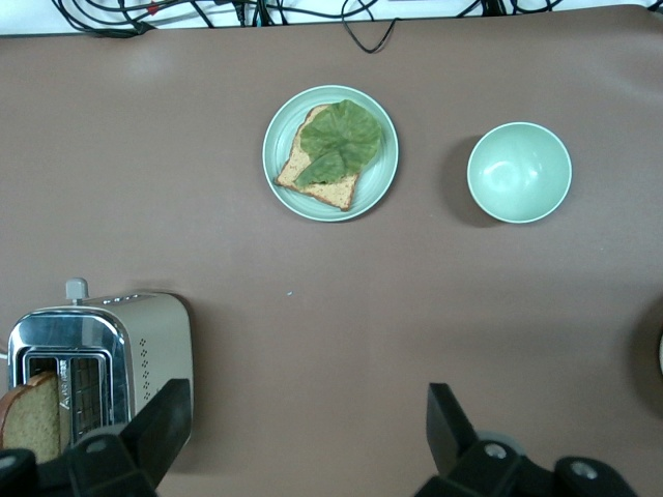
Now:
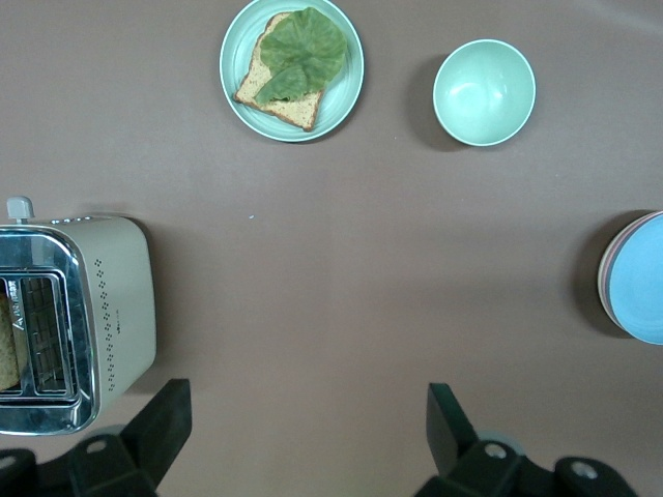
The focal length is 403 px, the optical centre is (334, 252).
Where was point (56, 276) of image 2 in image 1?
[103, 357]
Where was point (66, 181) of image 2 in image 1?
[119, 260]
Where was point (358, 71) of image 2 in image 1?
[393, 155]
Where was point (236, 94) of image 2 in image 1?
[277, 178]
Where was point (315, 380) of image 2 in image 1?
[352, 464]
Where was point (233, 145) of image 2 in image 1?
[273, 225]
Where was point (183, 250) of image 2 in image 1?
[223, 325]
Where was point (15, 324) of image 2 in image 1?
[61, 403]
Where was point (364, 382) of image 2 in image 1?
[404, 469]
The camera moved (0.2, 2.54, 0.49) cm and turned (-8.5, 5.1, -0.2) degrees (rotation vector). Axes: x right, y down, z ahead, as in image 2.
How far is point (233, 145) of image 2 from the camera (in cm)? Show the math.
Same point in image 1: (273, 225)
Lens distortion: small
Corrected for the turn = (273, 225) rotated by (8.5, -5.1, 0.2) degrees = (234, 163)
Shift in y = 163 - 145 = 18 px
Pixels from centre = 163 - 252 = -89 px
Depth = (focal length * move down - pixels from centre * move ahead) / shift = (403 * 2.54 - (-89) * 0.49) / 18 = (1023.62 - (-43.61)) / 18 = 1067.23 / 18 = 59.3 cm
